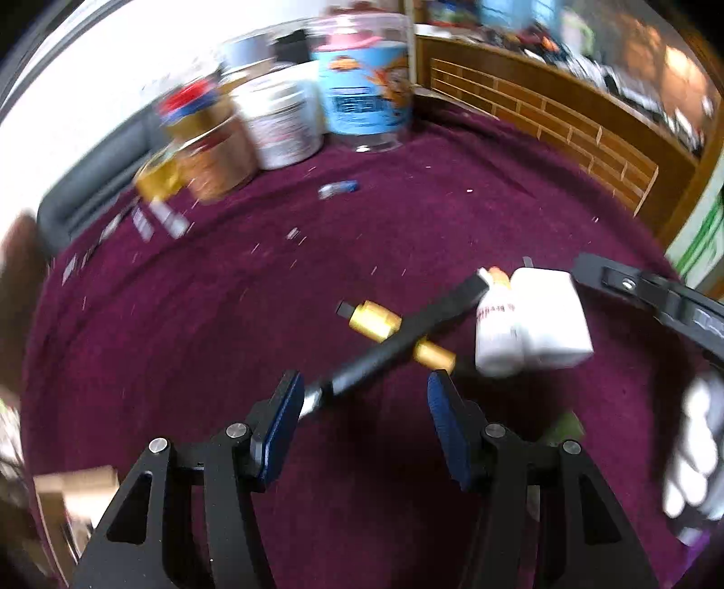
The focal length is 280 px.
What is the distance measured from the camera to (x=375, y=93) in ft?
0.703

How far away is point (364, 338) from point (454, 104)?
0.384 m

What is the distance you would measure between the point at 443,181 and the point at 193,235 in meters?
0.254

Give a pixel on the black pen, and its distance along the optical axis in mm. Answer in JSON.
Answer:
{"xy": [397, 344], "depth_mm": 147}

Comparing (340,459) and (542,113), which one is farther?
(542,113)

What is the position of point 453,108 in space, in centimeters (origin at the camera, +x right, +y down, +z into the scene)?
(13.3, -29.0, 31.7)

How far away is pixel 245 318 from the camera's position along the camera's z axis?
0.182 meters

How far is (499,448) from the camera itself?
66mm

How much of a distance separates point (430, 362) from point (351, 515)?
0.096 metres

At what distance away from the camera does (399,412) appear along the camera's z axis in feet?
0.467

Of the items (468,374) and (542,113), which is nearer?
(468,374)

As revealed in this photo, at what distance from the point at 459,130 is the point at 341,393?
314 millimetres

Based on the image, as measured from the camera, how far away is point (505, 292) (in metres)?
0.146

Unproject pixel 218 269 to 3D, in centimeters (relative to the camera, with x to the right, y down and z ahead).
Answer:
(-12.1, -3.1, 20.9)

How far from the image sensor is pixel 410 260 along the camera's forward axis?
19.4 cm

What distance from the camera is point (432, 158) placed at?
259 mm

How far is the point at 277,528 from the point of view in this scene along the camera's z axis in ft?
0.365

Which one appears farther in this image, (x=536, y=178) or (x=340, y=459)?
(x=536, y=178)
